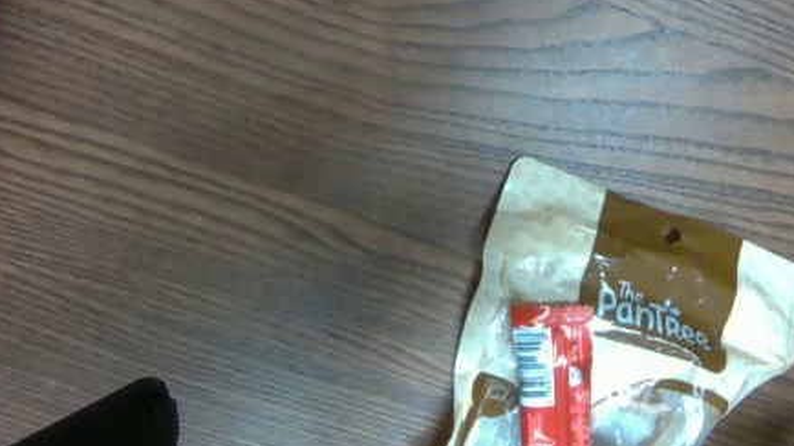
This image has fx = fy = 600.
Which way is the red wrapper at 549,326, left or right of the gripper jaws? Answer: right
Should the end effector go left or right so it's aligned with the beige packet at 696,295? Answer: right
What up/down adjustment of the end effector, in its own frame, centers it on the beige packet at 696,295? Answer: 77 mm down
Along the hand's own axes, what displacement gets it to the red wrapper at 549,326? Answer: 29 mm right, 81 mm down and 126 mm forward
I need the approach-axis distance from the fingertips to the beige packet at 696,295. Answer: ~144 mm
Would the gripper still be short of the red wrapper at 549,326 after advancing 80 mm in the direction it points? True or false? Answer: true
